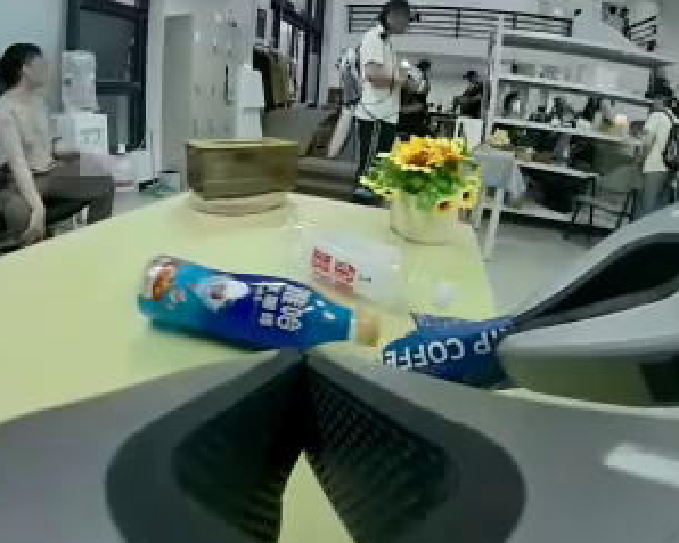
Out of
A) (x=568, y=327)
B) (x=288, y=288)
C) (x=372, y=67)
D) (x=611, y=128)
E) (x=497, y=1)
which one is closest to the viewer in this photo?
(x=568, y=327)

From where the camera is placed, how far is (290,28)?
475.3 cm

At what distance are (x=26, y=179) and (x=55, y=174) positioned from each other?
0.801ft

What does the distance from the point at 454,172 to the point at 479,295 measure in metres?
0.22

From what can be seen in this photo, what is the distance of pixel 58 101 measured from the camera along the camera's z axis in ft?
6.96

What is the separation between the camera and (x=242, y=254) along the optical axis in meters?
0.47

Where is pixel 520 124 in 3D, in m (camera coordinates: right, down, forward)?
(1.707, -1.263, 2.824)

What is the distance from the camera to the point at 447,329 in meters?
0.17

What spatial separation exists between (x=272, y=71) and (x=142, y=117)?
214.5 centimetres

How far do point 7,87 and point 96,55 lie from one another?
5.984 feet

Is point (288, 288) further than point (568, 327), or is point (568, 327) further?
point (288, 288)

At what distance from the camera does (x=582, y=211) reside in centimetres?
310.1

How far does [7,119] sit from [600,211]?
462.8 cm

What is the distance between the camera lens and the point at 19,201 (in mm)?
1145

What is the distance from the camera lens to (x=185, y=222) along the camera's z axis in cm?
54.6

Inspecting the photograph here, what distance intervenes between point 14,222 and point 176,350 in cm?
157.0

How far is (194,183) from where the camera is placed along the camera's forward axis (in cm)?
60.0

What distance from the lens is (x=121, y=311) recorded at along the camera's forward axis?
0.32m

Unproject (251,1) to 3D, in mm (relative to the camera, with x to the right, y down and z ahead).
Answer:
(-1206, -3862, 3848)

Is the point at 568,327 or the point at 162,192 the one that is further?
the point at 162,192

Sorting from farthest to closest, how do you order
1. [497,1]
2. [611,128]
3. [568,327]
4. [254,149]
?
[497,1]
[611,128]
[254,149]
[568,327]

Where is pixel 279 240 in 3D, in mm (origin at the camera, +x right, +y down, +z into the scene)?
(-93, -46, 528)
